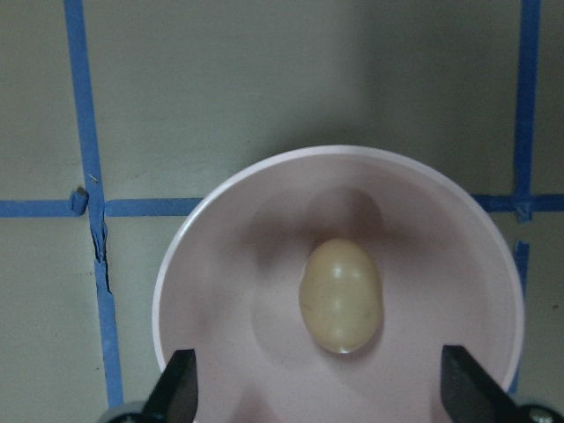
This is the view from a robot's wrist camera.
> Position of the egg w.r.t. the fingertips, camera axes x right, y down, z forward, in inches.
[0.6, -0.5, 1.4]
